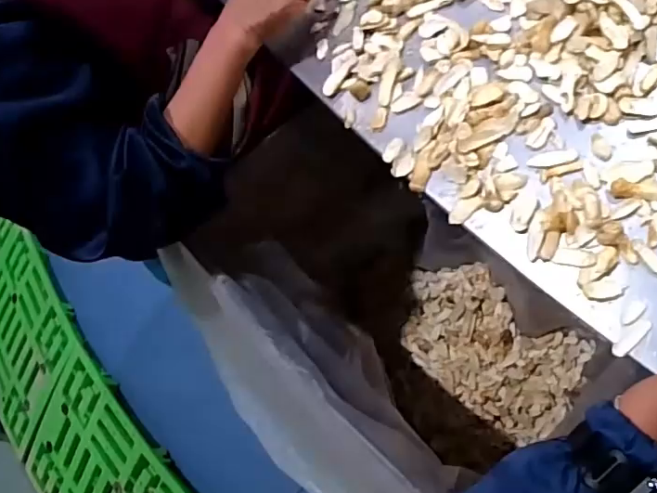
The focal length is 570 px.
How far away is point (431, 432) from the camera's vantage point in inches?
40.31

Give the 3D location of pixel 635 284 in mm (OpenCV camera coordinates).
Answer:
(237, 34, 399)

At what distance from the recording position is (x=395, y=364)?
41.19 inches

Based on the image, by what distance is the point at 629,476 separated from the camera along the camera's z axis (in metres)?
0.350

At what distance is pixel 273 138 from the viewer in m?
0.702

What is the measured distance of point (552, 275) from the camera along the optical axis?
423mm

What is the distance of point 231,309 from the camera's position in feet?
2.051

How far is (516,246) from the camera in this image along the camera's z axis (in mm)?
436

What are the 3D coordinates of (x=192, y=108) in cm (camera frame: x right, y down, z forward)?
(-13.6, -11.9, 52.0)

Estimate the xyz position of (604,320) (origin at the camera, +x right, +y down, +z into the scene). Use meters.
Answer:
(0.209, 0.061, 0.400)

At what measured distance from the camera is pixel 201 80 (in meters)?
0.518

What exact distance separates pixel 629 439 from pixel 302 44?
48.8 centimetres

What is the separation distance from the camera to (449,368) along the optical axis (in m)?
0.957
